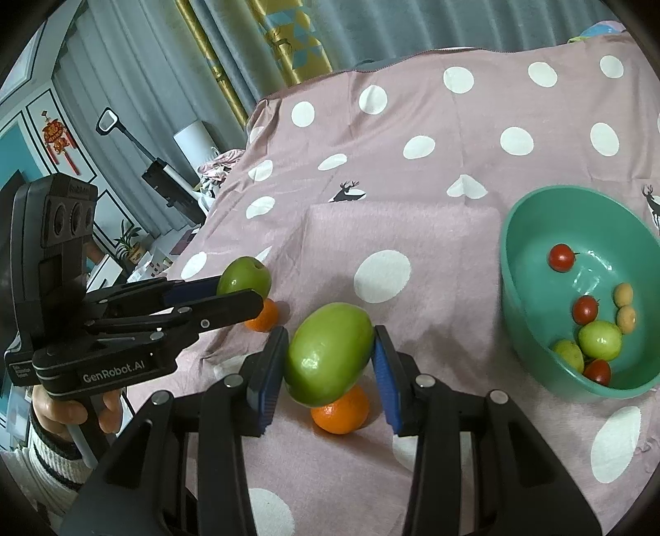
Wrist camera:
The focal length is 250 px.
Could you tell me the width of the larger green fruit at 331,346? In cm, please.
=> About 3.2 cm across.
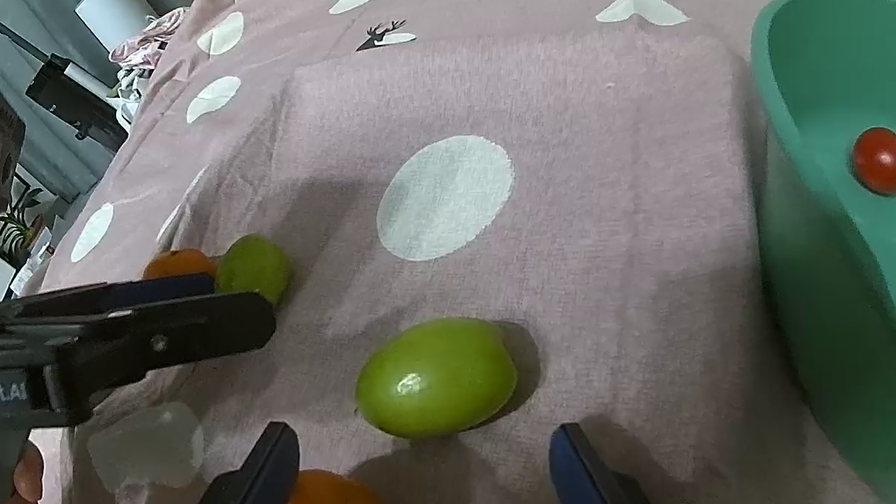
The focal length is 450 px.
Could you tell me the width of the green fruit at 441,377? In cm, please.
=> About 3.4 cm across.
